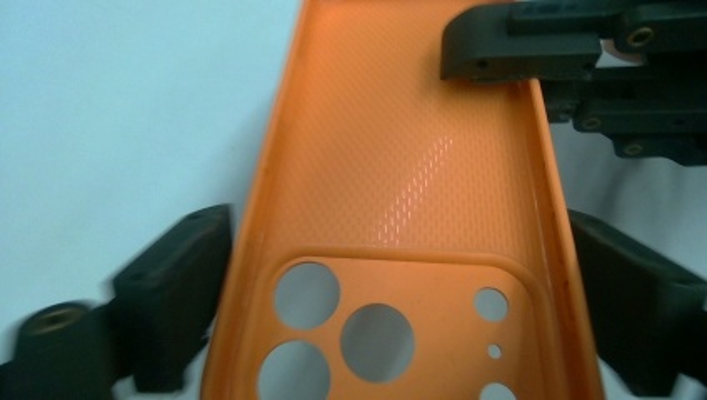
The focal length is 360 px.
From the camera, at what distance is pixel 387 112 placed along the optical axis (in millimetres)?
112

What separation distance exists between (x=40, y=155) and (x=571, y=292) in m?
0.238

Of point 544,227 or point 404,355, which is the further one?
point 404,355

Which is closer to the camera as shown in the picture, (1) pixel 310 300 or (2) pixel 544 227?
(2) pixel 544 227

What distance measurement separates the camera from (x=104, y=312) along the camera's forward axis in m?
0.061

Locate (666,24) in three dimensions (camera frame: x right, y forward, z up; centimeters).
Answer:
(7.2, 8.3, 4.0)

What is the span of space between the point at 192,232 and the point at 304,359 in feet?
0.304

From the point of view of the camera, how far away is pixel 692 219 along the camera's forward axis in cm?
17.6

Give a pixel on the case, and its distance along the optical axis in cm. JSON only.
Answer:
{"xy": [401, 192], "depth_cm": 9.7}

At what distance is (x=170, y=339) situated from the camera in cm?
6.4

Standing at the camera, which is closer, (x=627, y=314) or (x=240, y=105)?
(x=627, y=314)

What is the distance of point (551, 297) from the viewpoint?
0.082 metres

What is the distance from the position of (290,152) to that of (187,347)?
5.7cm

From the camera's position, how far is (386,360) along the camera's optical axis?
0.491 feet

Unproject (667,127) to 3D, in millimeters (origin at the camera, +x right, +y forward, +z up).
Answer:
(87, 99, 20)

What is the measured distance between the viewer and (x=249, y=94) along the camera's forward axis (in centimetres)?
20.0

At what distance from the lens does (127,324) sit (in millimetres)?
62

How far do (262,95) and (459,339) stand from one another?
0.545 ft
